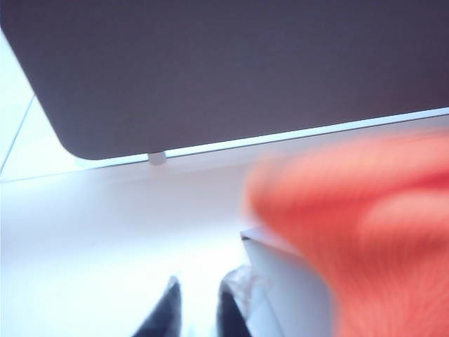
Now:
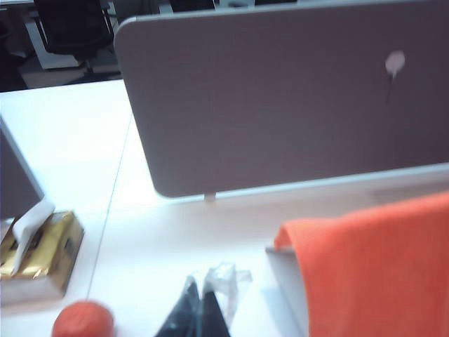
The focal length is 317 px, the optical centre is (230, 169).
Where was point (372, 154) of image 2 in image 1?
[396, 84]
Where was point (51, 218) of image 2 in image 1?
out of view
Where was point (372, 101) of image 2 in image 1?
out of view
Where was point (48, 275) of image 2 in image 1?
out of view
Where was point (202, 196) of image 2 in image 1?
[143, 156]
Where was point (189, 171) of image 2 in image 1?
[114, 113]
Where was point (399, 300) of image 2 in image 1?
out of view
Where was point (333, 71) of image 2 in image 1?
out of view
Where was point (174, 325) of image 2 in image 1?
on the gripper
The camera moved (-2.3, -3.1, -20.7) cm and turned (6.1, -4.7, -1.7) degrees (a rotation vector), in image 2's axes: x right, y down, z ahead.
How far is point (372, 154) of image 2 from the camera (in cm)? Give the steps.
Match in image 1: (396, 84)
Lens distortion: small
With the camera's turn undone = (396, 84) rotated by (-6.1, 4.7, 1.7) degrees = (429, 122)
Shift in x = 429 - 372 = 57 px
Pixels from centre = 429 - 230 = 199 px
Depth = (focal length * move right - pixels from centre * move ahead) / shift = (317 * (-2.3) - 199 * (-20.7)) / 57 = (-729.1 - (-4119.3)) / 57 = 3390.2 / 57 = 59.5 cm
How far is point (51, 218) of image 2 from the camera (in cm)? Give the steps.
Match in image 1: out of view, so can't triangulate
Estimated depth ~ 53.1 cm
